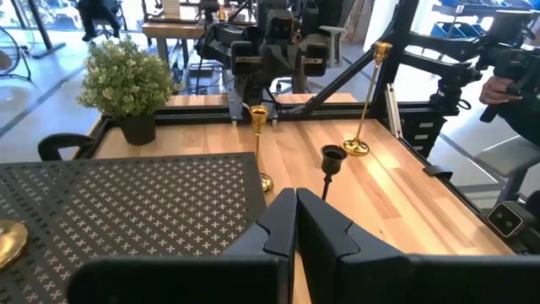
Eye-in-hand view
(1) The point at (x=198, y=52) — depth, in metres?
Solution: approximately 0.804 metres
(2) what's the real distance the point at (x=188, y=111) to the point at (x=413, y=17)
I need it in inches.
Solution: approximately 24.9 inches
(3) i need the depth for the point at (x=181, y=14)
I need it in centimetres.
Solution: approximately 207.4 centimetres
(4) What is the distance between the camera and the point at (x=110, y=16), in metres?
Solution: approximately 4.033 metres
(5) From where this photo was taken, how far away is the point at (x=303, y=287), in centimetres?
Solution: approximately 38.2 centimetres
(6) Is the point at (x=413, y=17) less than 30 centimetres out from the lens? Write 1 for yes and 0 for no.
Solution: 0
